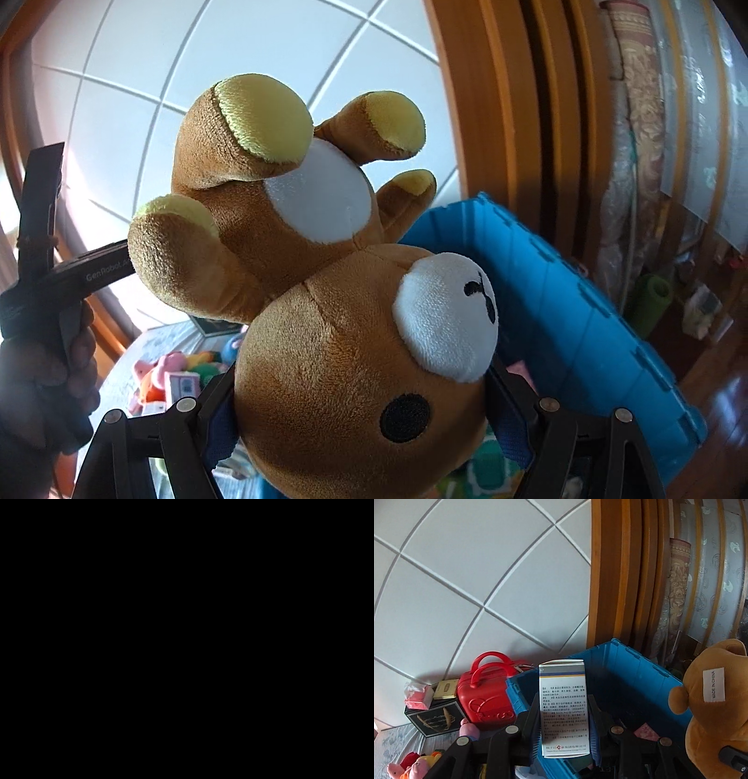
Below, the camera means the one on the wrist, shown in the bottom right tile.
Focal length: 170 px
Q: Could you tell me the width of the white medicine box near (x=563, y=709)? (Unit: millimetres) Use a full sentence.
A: Side to side, the width of the white medicine box near (x=563, y=709) is about 31 millimeters.
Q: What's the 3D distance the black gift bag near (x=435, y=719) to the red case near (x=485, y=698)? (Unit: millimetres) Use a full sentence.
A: The distance of the black gift bag near (x=435, y=719) from the red case near (x=485, y=698) is about 286 millimeters.
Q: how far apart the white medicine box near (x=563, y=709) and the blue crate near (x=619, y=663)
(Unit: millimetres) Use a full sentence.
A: The distance of the white medicine box near (x=563, y=709) from the blue crate near (x=619, y=663) is about 529 millimeters.
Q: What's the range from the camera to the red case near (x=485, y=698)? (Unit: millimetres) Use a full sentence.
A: The picture puts the red case near (x=485, y=698) at a depth of 496 millimeters.
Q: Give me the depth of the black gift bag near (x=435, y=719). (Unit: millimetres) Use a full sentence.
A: Seen from the camera, the black gift bag near (x=435, y=719) lies at a depth of 483 millimeters.
